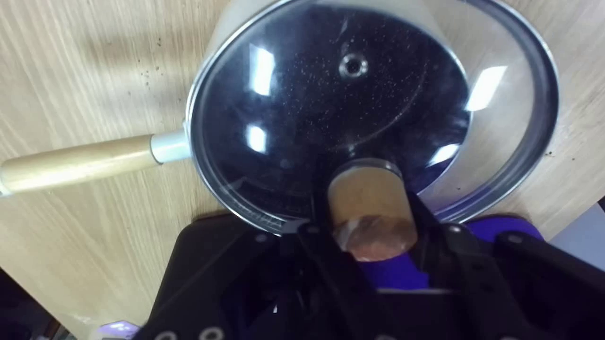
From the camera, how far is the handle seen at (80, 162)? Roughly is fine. Roughly 24 centimeters.
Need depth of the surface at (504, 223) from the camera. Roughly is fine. The surface at (504, 223) sits about 38 centimeters away.
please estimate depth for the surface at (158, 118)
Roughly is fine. Around 32 centimeters.
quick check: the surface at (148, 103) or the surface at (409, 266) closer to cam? I'd say the surface at (148, 103).
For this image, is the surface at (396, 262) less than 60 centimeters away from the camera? Yes.
